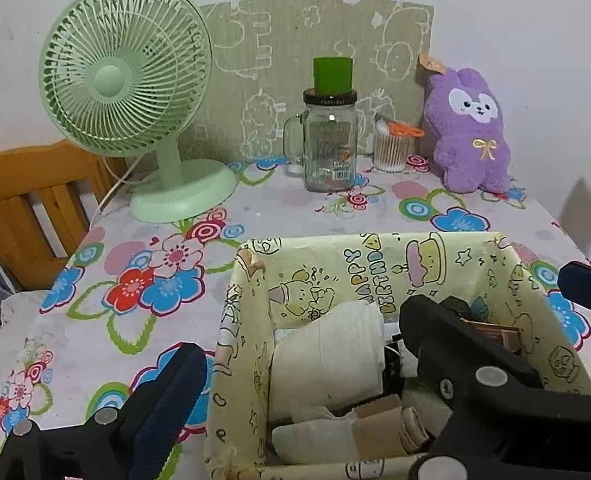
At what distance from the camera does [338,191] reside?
47.0 cm

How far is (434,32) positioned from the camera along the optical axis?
1.469 ft

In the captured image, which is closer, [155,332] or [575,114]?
[155,332]

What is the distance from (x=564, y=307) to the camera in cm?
26.7

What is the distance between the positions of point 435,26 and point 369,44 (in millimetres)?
122

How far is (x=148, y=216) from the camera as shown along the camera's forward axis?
17.50 inches

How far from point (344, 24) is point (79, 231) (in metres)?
0.658

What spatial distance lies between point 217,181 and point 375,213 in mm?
233

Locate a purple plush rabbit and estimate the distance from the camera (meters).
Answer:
(470, 131), 0.433 meters

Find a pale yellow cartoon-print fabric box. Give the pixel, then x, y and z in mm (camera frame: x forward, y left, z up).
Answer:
(364, 255), at (225, -47, -11)

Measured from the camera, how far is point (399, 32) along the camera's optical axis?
0.454 m

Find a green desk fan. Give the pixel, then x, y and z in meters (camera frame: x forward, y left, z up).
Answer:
[131,92], at (0.297, 0.176, 0.156)

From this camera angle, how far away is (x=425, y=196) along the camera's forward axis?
1.498 ft

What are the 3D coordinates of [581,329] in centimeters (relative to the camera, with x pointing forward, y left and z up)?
(24.0, -29.1, -9.0)

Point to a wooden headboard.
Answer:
[0, 206]

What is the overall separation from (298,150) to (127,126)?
0.309 m

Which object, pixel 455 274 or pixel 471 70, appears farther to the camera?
pixel 471 70

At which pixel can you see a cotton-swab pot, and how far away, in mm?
(393,145), 493 mm

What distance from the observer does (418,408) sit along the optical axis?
0.524 ft

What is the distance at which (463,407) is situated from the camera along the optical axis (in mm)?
54

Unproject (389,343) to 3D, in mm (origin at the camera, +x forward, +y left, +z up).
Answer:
(201, -60, -67)

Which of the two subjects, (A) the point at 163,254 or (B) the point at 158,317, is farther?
(A) the point at 163,254
